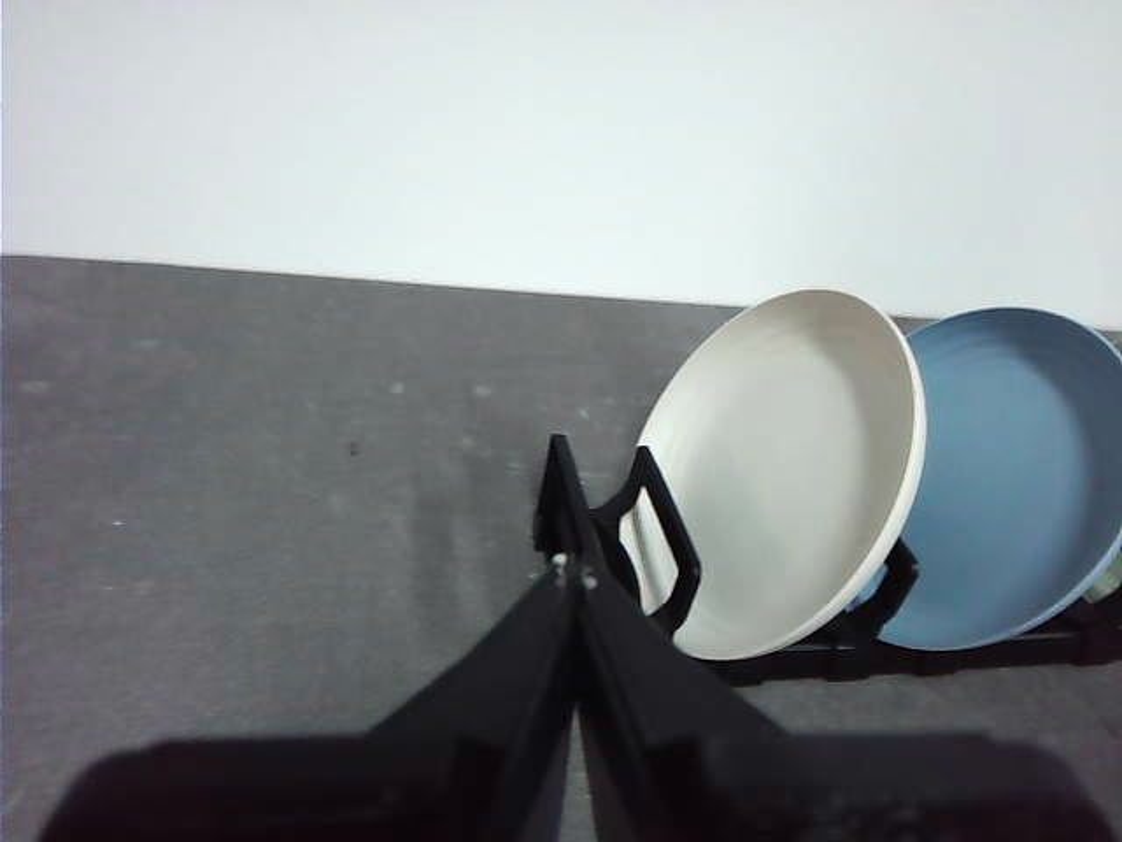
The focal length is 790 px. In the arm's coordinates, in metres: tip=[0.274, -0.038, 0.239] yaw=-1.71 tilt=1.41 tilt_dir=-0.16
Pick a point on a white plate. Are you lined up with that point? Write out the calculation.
White plate: pixel (789, 470)
Spot straight below the gripper: below the image
Offset right in the image ≈ 0.134 m
Offset up in the image ≈ 0.253 m
Image right, in the arm's axes = (cos(yaw), sin(yaw)) = (cos(-1.71), sin(-1.71)) = (-0.139, -0.990)
Image up, in the arm's axes = (-sin(yaw), cos(yaw)) = (0.990, -0.139)
Move = offset right × image right + offset up × image up = 0.134 × (-0.139, -0.990) + 0.253 × (0.990, -0.139) = (0.232, -0.168) m
Goal = tip + move = (0.274, -0.038) + (0.232, -0.168) = (0.506, -0.206) m
Distance to move = √(0.232² + (-0.168)²) = 0.286 m
Lined up (within 0.02 m)? 0.286 ≥ 0.02, so no
